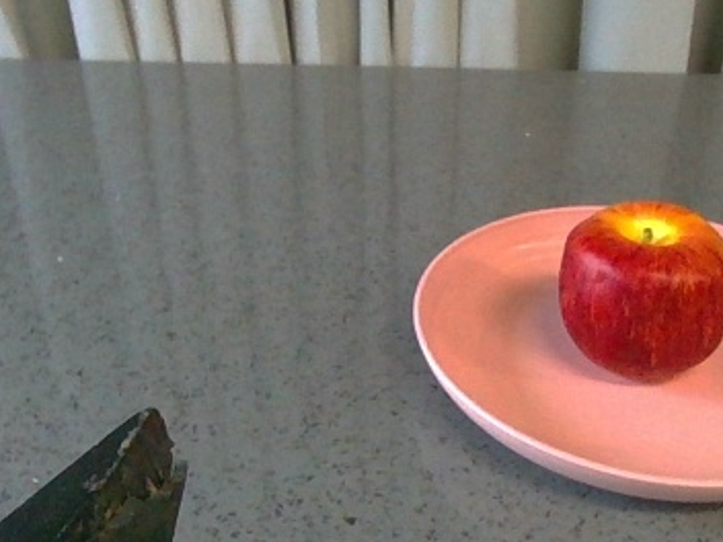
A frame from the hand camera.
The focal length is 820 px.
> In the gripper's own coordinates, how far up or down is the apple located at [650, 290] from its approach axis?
Down: 10.0 cm.
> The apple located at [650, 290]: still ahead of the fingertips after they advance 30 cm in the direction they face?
Nope.
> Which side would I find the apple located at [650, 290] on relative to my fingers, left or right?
Right.
